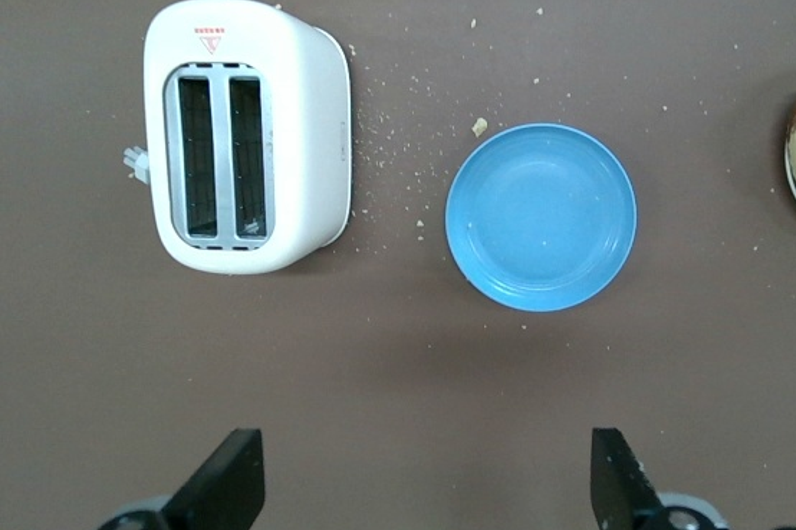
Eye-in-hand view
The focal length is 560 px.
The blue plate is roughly 20cm across.
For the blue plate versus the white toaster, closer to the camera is the white toaster.
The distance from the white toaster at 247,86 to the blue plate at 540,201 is 31cm.
